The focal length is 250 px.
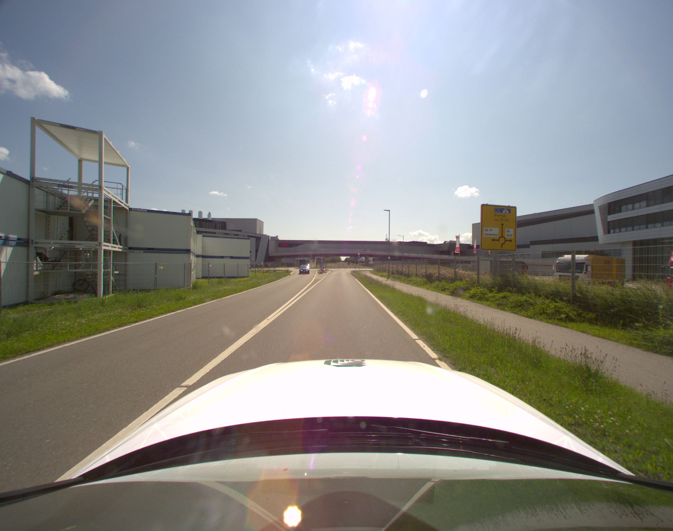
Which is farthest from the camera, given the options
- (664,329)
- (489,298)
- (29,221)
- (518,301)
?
(29,221)

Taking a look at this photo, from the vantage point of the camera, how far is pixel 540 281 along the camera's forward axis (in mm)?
8872

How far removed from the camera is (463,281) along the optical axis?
1295 centimetres

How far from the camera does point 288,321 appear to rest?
671 centimetres

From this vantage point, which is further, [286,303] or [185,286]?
[185,286]

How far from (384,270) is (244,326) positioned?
3322cm

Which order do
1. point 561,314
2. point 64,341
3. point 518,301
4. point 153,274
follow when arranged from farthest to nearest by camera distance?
1. point 153,274
2. point 518,301
3. point 561,314
4. point 64,341

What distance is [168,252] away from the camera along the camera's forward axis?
18.0m

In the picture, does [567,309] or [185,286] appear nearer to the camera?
[567,309]

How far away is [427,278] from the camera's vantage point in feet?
63.0

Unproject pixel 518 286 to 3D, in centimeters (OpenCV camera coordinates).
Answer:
(689, 86, 981)

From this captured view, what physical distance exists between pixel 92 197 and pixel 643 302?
22.2 m

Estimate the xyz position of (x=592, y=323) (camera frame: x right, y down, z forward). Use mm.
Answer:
(6186, 1454, 6209)

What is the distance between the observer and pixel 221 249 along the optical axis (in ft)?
113

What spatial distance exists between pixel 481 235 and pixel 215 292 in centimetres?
1361

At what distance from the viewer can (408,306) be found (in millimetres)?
8186

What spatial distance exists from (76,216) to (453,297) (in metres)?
19.6

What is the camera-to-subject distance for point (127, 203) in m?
16.9

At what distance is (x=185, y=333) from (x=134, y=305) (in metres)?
4.08

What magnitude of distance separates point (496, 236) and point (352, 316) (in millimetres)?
9706

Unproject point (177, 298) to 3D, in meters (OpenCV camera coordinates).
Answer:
(-6.59, 1.35, 10.12)

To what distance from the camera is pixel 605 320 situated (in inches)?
252

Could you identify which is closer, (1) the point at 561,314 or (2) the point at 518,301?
(1) the point at 561,314
